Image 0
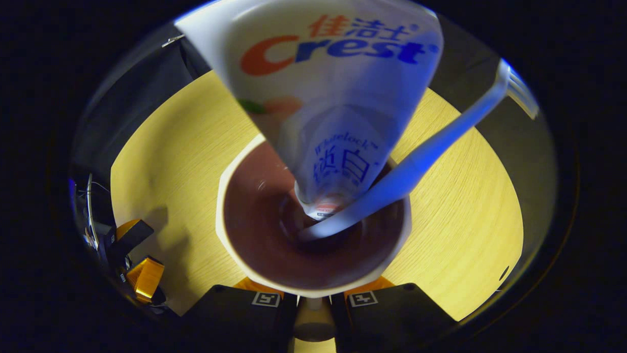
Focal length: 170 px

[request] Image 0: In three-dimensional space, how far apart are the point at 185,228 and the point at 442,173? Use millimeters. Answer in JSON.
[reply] {"value_mm": 365}
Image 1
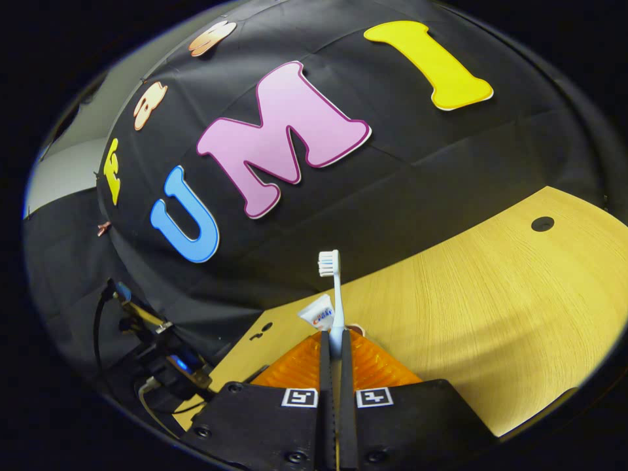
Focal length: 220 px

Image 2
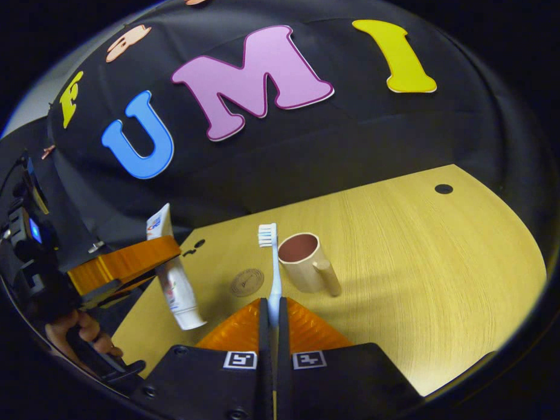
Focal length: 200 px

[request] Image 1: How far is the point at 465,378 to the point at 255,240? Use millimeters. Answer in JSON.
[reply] {"value_mm": 573}
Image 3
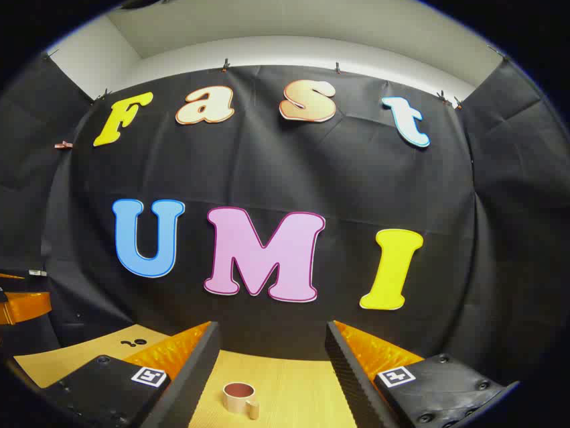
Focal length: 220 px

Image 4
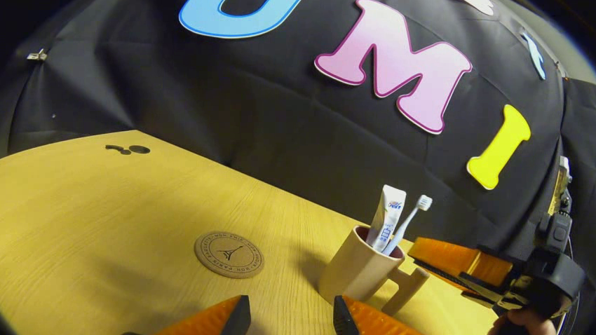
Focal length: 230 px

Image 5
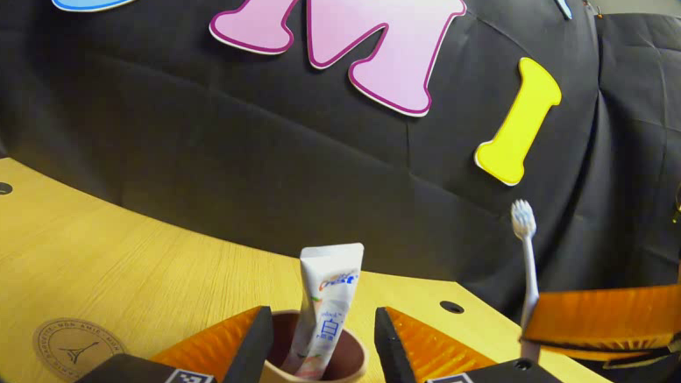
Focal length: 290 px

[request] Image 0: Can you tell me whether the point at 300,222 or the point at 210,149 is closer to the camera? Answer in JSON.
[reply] {"value": "point at 300,222"}
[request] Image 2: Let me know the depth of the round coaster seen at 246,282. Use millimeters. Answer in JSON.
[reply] {"value_mm": 431}
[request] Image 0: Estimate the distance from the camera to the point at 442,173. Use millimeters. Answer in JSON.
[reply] {"value_mm": 166}
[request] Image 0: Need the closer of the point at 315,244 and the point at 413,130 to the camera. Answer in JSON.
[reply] {"value": "point at 315,244"}
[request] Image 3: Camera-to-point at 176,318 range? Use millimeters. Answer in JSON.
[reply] {"value_mm": 638}
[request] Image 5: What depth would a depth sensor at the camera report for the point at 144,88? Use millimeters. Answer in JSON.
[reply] {"value_mm": 298}
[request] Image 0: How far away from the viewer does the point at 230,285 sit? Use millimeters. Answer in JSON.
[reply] {"value_mm": 140}
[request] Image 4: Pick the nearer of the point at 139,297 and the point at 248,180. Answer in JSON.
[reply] {"value": "point at 139,297"}
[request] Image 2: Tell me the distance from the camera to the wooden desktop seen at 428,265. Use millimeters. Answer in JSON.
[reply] {"value_mm": 266}
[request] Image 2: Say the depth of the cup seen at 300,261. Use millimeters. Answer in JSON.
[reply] {"value_mm": 290}
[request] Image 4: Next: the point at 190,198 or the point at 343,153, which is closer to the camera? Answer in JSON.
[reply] {"value": "point at 190,198"}
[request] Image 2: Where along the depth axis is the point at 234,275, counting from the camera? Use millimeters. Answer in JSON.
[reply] {"value_mm": 471}
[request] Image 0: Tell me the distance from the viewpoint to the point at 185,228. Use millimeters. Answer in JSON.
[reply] {"value_mm": 169}
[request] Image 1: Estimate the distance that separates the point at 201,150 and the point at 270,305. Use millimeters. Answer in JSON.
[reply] {"value_mm": 656}
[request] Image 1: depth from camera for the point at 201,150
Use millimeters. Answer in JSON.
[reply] {"value_mm": 456}
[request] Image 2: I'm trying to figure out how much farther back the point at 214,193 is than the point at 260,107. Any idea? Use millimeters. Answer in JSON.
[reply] {"value_mm": 212}
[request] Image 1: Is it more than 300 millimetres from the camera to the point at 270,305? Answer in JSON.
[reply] {"value": true}
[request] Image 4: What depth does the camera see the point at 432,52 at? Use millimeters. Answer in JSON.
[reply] {"value_mm": 417}
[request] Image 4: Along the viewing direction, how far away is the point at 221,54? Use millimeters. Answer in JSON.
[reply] {"value_mm": 432}
